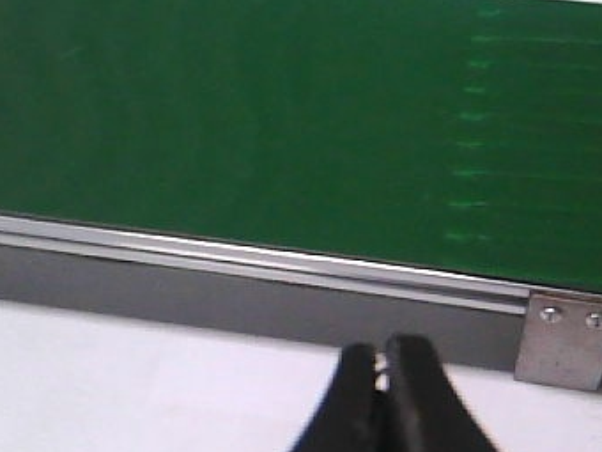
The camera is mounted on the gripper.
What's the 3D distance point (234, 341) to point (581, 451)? about 147 mm
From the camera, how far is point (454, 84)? about 352 mm
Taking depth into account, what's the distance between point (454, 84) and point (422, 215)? about 67 mm
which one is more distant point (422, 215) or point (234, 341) point (234, 341)
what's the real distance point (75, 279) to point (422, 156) about 148 mm
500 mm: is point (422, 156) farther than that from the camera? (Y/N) N
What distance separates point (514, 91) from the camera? about 347 mm
